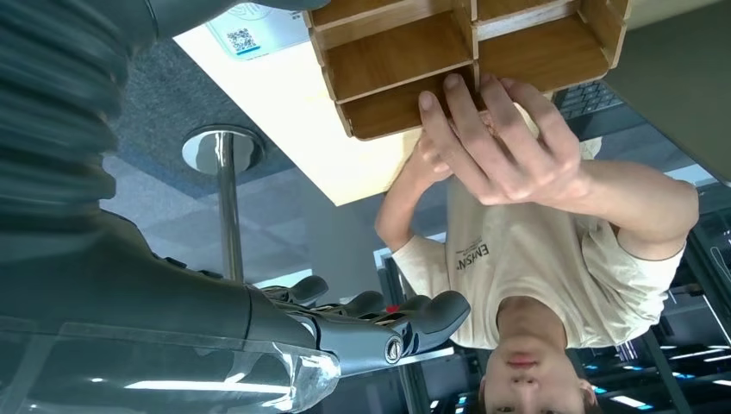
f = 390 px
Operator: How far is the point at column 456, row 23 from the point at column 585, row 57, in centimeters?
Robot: Roughly 9.5 cm.
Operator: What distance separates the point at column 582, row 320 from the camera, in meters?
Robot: Depth: 0.639 m.
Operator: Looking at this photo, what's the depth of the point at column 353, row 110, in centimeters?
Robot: Depth: 28.6 cm.
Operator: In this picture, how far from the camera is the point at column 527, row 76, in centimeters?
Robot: It's roughly 27.5 cm from the lens.
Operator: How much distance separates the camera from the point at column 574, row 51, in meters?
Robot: 0.274 m.
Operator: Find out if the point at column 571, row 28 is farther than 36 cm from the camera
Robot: No.
